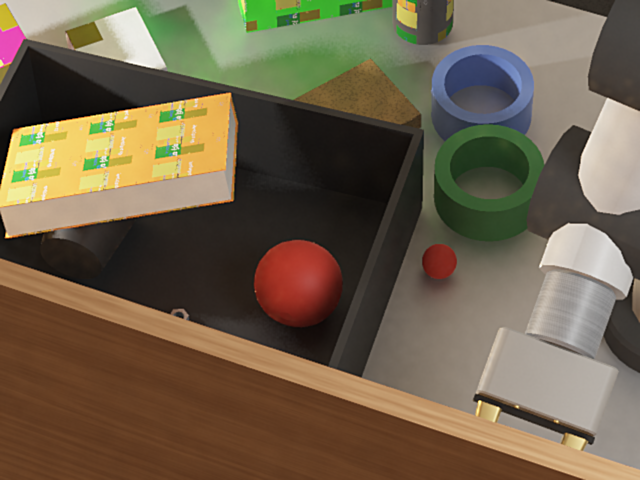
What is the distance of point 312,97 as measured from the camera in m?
2.357

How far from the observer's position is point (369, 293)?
2.124 m

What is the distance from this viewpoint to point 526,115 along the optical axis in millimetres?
2326

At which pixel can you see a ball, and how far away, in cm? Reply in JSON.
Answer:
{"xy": [439, 261], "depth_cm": 222.6}

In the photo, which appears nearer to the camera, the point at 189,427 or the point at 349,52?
the point at 189,427

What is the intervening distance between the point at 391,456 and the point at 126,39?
86.6 centimetres

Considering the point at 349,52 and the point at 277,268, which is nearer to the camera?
the point at 277,268

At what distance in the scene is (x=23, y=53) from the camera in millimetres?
2271

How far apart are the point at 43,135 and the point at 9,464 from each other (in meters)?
0.419

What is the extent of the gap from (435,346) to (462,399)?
0.206 ft

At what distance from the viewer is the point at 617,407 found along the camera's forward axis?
216.3 cm

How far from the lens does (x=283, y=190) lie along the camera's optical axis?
7.591ft

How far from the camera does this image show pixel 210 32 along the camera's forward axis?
244.0cm

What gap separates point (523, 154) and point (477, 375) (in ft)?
0.764

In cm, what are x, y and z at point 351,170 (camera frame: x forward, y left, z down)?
(227.6, -3.0, -6.7)

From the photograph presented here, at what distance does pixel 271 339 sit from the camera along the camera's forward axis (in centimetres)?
221.2

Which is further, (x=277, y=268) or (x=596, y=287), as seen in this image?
(x=277, y=268)

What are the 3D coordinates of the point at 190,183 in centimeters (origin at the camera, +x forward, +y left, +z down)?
(210.3, 11.5, -5.0)
